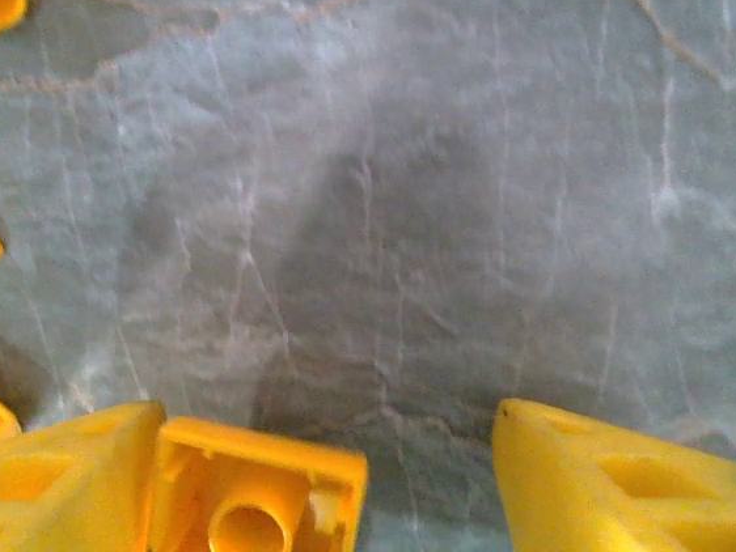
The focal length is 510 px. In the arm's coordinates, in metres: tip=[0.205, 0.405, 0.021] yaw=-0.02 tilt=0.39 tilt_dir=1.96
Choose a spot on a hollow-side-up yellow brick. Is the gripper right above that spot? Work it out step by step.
Hollow-side-up yellow brick: pixel (252, 500)
Going straight down, the gripper lands at: (332, 426)
Offset right in the image ~ -0.010 m
Offset up in the image ~ -0.005 m
Image right, in the arm's axes = (cos(yaw), sin(yaw)) = (cos(-0.02), sin(-0.02)) = (1.000, -0.020)
Image up, in the arm's axes = (-sin(yaw), cos(yaw)) = (0.020, 1.000)
Move = offset right * image right + offset up * image up = -0.010 * (1.000, -0.020) + (-0.005) * (0.020, 1.000) = (-0.010, -0.005) m
Goal = tip + move = (0.205, 0.405) + (-0.010, -0.005) = (0.195, 0.400) m
Length of the move = sqrt((-0.010)**2 + (-0.005)**2) = 0.011 m
Lined up (within 0.02 m)? 0.011 < 0.02, so yes
